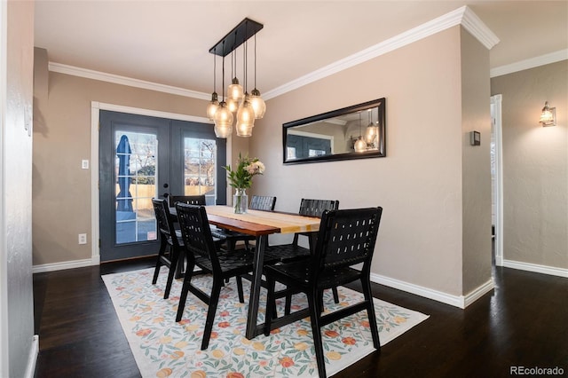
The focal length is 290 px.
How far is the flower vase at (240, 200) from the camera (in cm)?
276.4
